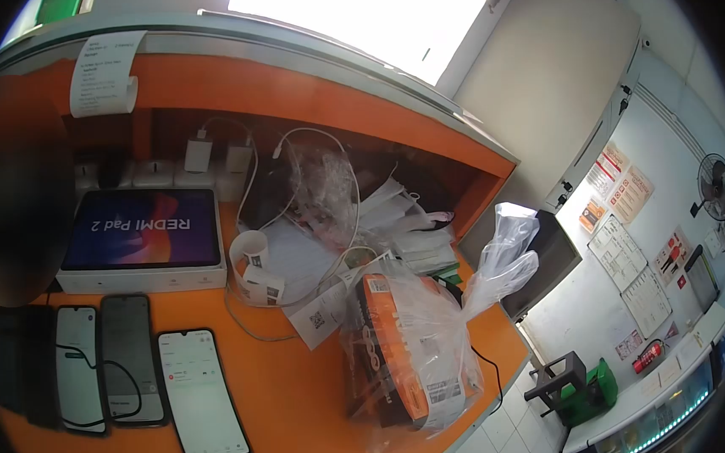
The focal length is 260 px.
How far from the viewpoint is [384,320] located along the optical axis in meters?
0.259

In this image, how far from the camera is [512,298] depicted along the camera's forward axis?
0.738m

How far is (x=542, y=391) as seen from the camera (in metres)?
1.465

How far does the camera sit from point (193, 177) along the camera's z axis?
0.391 metres

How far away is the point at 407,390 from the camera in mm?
204

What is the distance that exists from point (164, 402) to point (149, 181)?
35.7cm

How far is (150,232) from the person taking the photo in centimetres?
27.7

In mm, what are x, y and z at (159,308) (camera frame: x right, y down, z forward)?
(-257, 103, 242)

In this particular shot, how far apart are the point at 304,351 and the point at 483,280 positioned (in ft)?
0.787

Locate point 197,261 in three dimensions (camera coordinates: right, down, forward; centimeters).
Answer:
(-21.3, 4.4, 28.5)

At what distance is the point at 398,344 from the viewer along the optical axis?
0.242 metres

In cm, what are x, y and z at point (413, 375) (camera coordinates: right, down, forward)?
(5.0, 14.2, 21.7)

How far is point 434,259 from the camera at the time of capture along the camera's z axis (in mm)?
586

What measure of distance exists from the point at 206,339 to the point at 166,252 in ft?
0.410

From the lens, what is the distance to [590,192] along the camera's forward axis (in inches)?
66.47
